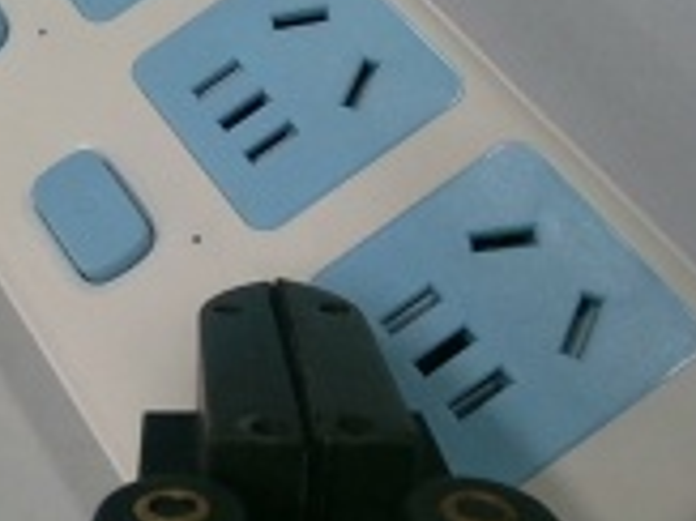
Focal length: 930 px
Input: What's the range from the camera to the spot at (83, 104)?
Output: 12.7 centimetres
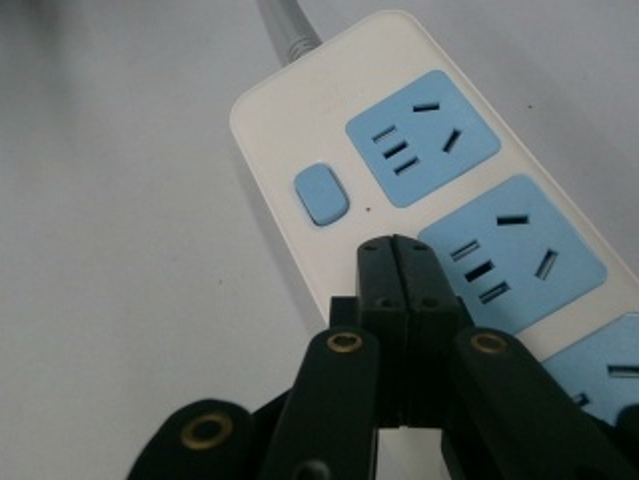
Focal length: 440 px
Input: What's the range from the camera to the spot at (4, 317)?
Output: 18.4 centimetres
